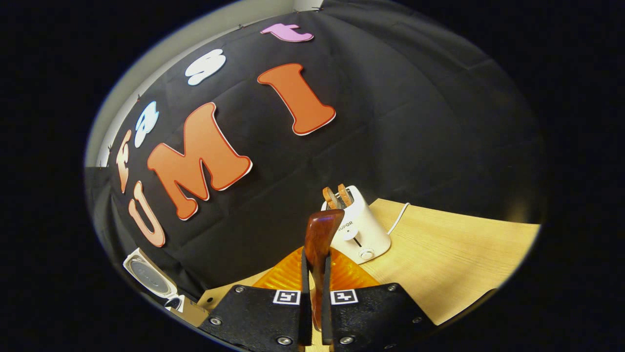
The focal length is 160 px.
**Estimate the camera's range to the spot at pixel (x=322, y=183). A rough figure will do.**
Somewhere near 0.52 m.

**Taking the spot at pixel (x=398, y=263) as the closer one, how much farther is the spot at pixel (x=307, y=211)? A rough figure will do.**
Just about 0.25 m.

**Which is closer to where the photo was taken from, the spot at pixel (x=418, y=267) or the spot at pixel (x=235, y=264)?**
The spot at pixel (x=418, y=267), I think.

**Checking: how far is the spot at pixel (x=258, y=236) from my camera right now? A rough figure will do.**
I'd estimate 0.49 m.

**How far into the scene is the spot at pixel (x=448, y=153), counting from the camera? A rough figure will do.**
Its depth is about 0.42 m.

